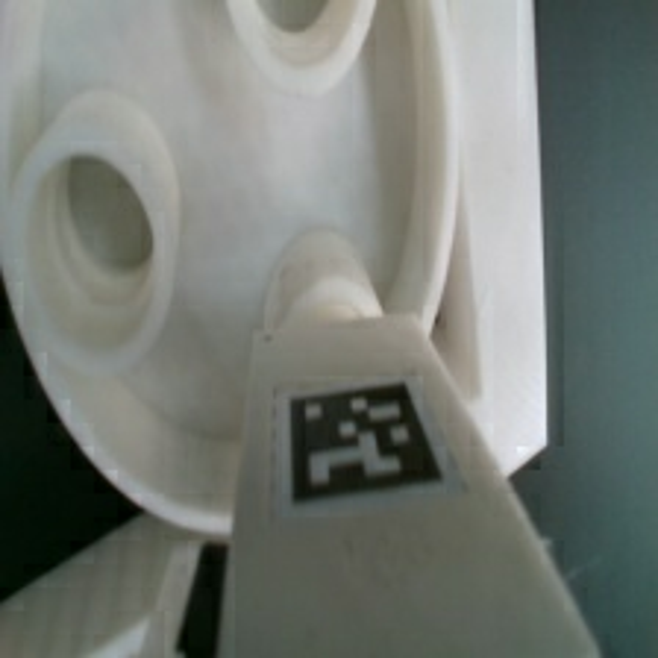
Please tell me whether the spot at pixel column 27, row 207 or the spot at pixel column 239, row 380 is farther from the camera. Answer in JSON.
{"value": "spot at pixel column 239, row 380"}
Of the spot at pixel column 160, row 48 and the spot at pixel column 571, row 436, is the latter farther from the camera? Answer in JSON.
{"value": true}
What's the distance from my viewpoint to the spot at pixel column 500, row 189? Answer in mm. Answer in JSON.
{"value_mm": 117}
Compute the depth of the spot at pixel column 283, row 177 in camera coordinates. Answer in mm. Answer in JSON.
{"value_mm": 127}
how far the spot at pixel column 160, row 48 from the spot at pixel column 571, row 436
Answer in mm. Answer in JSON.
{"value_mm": 164}
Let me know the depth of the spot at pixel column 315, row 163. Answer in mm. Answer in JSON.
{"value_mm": 127}
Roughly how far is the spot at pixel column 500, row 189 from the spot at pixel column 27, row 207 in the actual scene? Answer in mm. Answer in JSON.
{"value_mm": 108}
